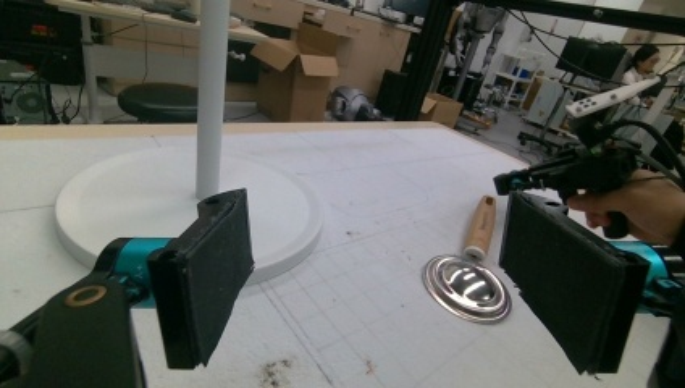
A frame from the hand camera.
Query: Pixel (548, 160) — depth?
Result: Around 16.7 inches.
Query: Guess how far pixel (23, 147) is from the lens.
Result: I'd say 13.1 inches.
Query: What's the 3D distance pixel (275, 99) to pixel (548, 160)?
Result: About 89.1 inches, straight-line.
